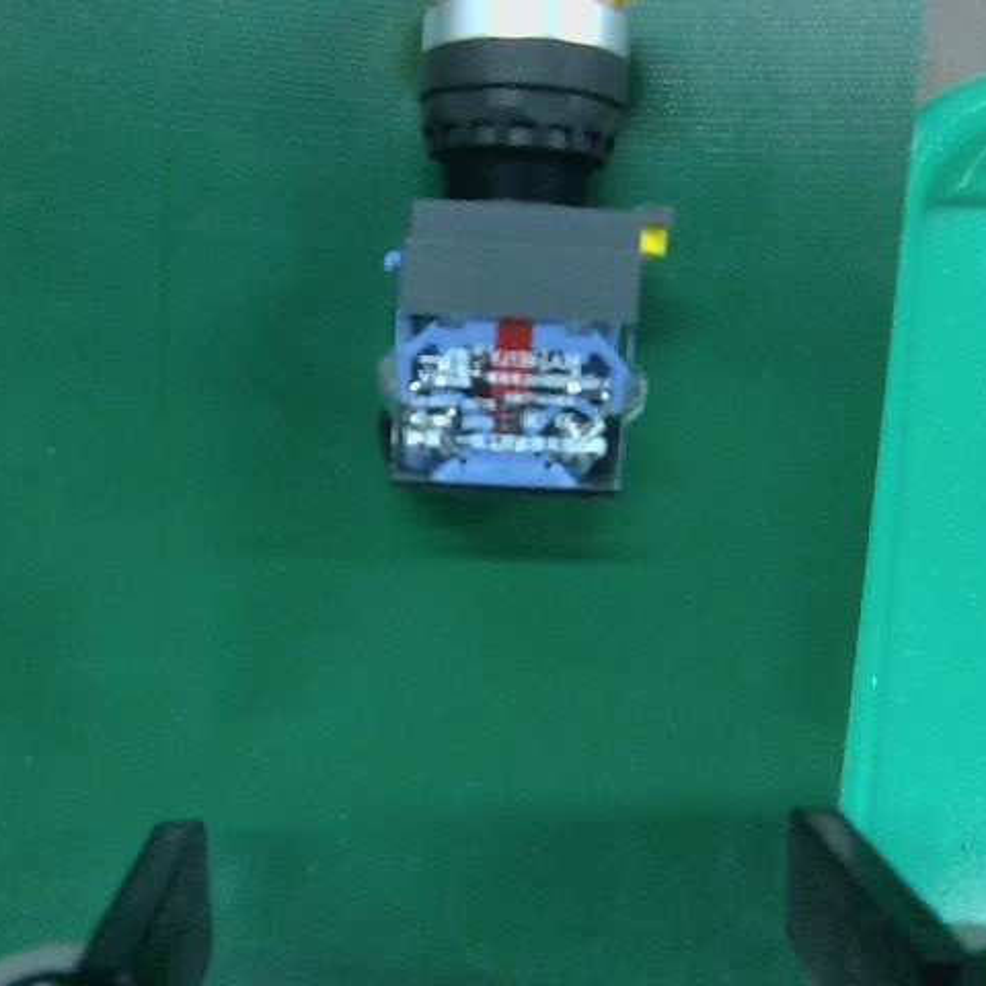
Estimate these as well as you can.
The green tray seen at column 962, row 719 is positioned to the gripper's right.
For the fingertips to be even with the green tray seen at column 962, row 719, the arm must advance 8.0cm.
